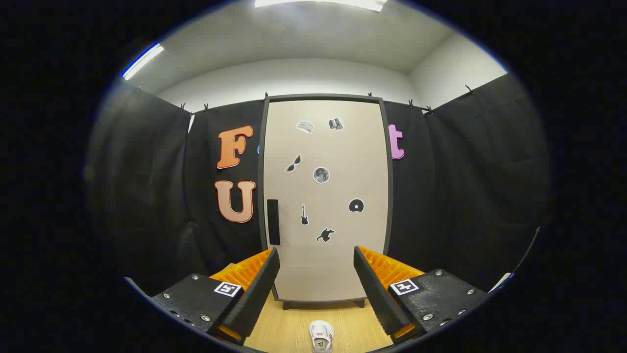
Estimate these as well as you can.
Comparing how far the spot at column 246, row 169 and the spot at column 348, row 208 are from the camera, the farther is the spot at column 246, row 169.
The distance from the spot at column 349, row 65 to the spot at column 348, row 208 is 1.663 m.
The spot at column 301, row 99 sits 0.426 m from the camera.
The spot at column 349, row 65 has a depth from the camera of 1.185 m.
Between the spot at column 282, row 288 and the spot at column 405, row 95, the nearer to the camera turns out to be the spot at column 282, row 288.
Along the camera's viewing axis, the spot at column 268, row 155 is 0.418 m out.
